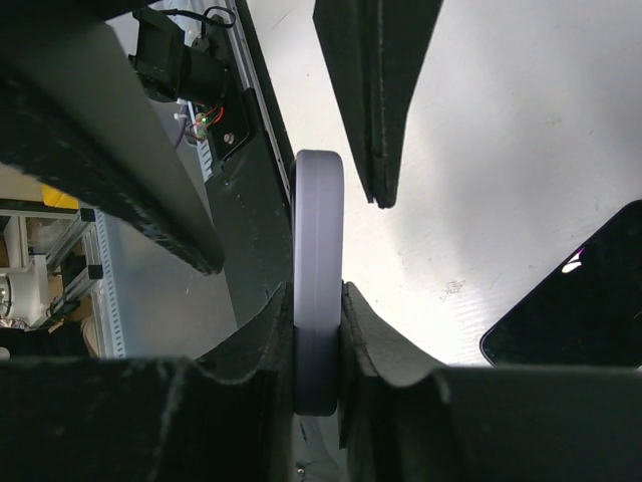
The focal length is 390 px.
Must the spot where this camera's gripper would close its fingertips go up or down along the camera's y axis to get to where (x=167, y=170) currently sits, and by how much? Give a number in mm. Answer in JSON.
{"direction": "up", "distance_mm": 38}

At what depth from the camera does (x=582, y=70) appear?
25.8cm

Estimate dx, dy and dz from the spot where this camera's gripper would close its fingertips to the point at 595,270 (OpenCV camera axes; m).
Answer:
(0.176, -0.001, 0.097)

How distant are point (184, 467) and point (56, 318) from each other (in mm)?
1077

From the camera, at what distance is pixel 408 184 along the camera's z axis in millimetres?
338

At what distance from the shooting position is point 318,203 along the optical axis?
0.320ft

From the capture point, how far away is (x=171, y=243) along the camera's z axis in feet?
0.358

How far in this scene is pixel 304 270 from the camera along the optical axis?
0.320ft

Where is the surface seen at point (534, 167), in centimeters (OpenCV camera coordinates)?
(15.1, -5.4, 27.5)

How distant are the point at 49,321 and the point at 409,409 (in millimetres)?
1098

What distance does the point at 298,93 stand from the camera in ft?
1.401

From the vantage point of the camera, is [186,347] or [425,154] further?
[186,347]

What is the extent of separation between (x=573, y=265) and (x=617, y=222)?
0.119 ft

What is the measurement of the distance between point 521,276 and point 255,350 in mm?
253

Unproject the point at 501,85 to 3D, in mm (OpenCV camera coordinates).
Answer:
(134, -119, 291)

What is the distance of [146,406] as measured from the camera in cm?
3.1

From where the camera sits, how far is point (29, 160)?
7.7 cm

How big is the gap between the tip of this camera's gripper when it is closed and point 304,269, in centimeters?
5.3

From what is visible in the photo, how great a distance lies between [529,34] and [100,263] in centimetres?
78.4

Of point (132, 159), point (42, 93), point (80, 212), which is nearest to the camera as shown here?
point (42, 93)

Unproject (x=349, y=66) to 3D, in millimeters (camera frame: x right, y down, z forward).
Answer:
(6, -42, 93)

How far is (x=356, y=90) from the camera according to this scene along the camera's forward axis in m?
0.093

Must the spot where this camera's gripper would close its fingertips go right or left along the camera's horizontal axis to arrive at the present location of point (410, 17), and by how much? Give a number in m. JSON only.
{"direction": "right", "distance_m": 0.020}

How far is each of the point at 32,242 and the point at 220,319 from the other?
261.8 centimetres

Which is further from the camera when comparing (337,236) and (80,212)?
(80,212)

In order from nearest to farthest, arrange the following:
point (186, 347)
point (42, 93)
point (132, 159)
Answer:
1. point (42, 93)
2. point (132, 159)
3. point (186, 347)
